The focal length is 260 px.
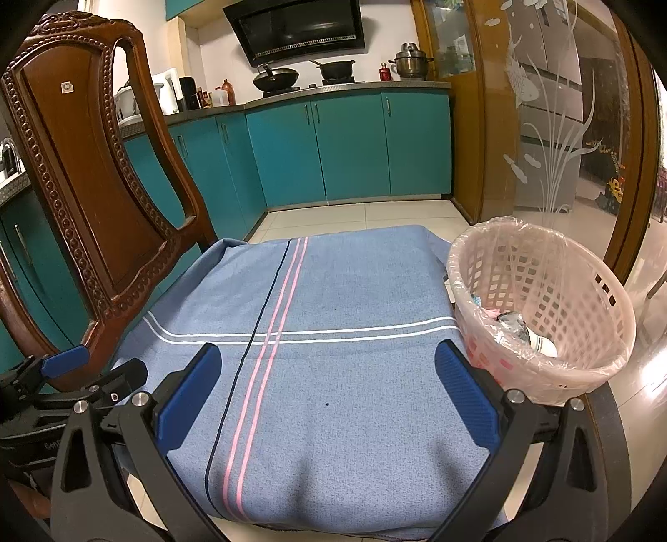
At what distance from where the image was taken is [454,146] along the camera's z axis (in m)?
1.358

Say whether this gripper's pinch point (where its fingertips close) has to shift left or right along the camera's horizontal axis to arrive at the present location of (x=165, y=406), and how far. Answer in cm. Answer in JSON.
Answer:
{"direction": "left", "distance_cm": 5.4}

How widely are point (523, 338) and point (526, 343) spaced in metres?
0.152

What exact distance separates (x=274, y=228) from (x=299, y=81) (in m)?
1.127

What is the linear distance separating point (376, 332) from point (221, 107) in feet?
4.432

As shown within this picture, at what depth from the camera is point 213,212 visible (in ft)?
3.553

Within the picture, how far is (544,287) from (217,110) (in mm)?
1423

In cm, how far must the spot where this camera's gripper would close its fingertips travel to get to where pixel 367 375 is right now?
12.5

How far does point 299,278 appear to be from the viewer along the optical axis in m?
0.380

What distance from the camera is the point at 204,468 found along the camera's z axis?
0.532 feet

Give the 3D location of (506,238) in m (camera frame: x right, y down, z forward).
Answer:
(0.272, -0.050, 0.327)

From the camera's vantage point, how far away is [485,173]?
3.347 feet

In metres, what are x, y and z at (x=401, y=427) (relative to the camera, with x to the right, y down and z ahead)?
(0.060, 0.132, 0.181)

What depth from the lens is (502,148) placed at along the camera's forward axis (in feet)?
2.638

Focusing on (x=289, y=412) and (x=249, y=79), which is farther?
(x=249, y=79)

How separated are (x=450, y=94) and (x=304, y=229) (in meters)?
1.262

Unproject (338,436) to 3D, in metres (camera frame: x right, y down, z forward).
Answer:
(0.007, 0.140, 0.185)

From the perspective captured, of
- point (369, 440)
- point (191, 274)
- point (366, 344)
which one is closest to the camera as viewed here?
point (369, 440)

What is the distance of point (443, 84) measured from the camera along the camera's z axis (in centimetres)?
111.0

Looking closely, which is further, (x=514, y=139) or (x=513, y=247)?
(x=514, y=139)

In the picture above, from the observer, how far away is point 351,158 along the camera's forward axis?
58.14 inches

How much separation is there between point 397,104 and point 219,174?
1074mm

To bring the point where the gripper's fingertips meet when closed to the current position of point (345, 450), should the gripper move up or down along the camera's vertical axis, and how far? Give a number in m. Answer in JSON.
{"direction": "down", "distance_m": 0.110}

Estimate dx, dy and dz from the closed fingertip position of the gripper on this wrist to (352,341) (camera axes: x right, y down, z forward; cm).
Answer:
(2.3, 4.0, 14.0)

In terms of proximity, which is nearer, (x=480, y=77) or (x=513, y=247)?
(x=513, y=247)

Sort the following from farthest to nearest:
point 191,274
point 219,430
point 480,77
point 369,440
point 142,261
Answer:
1. point 480,77
2. point 191,274
3. point 142,261
4. point 219,430
5. point 369,440

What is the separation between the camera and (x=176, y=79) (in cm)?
73.6
